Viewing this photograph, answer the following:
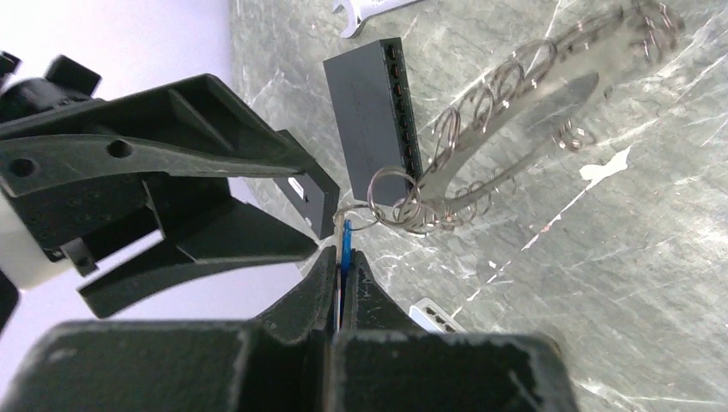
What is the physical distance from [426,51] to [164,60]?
0.575m

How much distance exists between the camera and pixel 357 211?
49.9cm

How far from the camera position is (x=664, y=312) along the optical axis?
0.231 m

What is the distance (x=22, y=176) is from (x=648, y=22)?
29.5cm

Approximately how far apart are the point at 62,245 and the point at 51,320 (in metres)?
0.600

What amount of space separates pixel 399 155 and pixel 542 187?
0.131 m

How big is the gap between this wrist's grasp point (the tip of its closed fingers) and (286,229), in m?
0.085

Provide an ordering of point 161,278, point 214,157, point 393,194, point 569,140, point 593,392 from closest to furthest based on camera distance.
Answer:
1. point 214,157
2. point 161,278
3. point 569,140
4. point 593,392
5. point 393,194

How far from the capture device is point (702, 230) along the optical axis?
201 mm

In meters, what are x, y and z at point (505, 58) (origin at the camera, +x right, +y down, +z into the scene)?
(0.100, -0.105, 0.259)

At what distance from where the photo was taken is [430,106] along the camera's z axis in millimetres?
331

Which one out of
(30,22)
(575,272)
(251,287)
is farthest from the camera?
(251,287)

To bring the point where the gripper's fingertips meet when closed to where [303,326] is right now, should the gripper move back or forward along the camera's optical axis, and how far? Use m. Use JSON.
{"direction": "back", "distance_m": 0.078}

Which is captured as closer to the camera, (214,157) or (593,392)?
(214,157)

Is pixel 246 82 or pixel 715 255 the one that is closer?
pixel 715 255

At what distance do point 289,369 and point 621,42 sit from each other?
244mm

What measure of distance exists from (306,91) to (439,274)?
0.984ft

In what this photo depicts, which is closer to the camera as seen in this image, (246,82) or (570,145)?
(570,145)

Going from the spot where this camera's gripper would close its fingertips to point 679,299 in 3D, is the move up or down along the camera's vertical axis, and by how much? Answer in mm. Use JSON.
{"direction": "down", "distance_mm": 37}

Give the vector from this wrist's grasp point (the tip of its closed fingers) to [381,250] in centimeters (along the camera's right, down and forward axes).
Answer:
(3.0, 3.7, 33.4)

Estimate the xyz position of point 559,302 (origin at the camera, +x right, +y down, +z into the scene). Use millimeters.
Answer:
(155, 75, 291)

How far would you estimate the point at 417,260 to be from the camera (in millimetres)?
427

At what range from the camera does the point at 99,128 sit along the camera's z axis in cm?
15.8

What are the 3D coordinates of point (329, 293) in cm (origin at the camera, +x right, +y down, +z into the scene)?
(-0.9, 2.2, 9.3)

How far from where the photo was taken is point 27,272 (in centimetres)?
17.8

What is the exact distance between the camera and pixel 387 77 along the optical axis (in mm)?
329

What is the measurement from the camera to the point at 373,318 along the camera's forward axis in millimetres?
77
